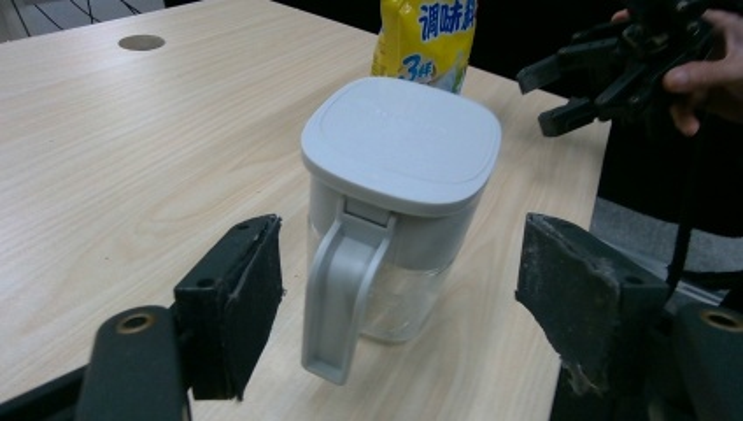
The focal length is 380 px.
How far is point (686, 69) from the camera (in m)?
0.28
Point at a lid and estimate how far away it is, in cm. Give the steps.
Pixel: (400, 139)
Edge pixels: (310, 118), (490, 171)
Span in pixels = sqrt((490 - 310)**2 + (171 - 118)**2) = 188 px
Physical span ~ 7.0 cm
Depth = focal length * physical span / span in pixels = 380 * 7.0 / 188 = 14.1 cm
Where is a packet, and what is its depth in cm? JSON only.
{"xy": [426, 34], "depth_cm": 24.5}
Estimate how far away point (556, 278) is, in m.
0.08
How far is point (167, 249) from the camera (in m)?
0.23
